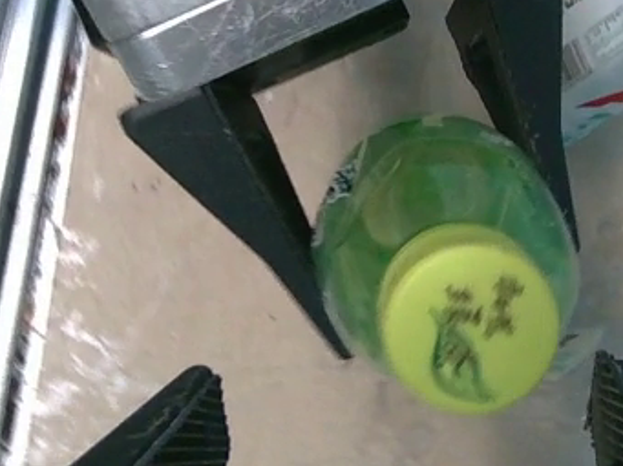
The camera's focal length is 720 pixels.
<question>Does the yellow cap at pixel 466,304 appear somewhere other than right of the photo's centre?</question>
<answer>No.</answer>
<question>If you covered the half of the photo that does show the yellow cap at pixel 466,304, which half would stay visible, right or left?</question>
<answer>Left.</answer>
